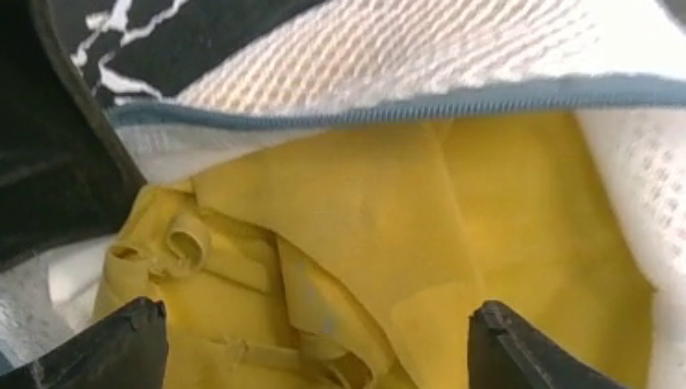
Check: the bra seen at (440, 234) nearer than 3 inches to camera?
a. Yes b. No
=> b.
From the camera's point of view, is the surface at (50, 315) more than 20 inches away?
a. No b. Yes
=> a.
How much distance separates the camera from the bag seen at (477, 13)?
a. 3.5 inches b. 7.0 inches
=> b.
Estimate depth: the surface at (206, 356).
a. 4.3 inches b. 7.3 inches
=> b.
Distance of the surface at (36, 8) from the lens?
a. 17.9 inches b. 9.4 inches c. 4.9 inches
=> c.
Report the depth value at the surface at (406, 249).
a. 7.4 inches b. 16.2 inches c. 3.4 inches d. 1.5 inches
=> a.
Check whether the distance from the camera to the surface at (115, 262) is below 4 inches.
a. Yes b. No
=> b.
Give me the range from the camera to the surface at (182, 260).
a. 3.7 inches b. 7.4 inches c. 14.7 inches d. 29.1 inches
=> b.
